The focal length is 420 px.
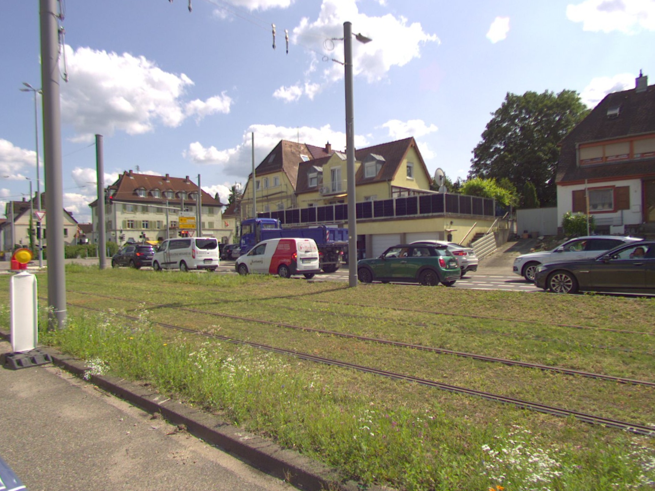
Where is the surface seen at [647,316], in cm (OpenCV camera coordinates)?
(614, 131, 826)

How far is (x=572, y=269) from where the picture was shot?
11143 mm

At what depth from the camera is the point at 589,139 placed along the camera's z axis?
90.9ft

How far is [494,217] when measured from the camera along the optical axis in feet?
101

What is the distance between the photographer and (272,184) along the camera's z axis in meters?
44.6

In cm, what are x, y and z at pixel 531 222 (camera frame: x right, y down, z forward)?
(1394, -155, 2919)

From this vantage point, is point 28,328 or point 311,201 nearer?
point 28,328

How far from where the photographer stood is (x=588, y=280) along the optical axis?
1098cm

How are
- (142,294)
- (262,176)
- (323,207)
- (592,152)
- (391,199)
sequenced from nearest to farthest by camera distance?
(142,294)
(592,152)
(391,199)
(323,207)
(262,176)

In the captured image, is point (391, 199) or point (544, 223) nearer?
point (544, 223)

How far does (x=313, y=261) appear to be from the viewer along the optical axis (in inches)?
733

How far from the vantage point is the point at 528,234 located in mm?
29041

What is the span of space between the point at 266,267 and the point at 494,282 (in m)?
9.49

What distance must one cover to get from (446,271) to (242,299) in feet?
21.3

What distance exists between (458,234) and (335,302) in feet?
56.7

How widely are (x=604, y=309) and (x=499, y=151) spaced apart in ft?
120

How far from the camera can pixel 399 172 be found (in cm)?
3528

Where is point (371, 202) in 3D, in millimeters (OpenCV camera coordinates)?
(3701, -3566, 35828)

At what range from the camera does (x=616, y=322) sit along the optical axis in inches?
318

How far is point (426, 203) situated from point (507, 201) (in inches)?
379

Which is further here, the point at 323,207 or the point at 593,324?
the point at 323,207

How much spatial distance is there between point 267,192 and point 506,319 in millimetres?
38518

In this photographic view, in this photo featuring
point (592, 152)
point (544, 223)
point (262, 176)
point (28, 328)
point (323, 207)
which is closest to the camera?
point (28, 328)
